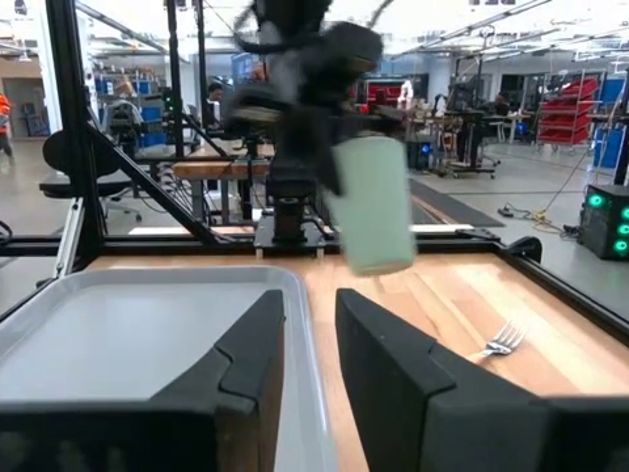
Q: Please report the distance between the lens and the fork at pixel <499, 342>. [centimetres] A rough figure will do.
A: 48 centimetres
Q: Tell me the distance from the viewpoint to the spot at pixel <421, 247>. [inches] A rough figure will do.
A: 31 inches
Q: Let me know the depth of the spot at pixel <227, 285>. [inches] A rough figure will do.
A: 25 inches
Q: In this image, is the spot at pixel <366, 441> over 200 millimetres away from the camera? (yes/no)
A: No
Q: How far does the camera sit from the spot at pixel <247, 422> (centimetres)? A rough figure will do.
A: 5 centimetres
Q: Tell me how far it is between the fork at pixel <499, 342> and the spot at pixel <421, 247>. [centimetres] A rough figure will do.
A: 31 centimetres
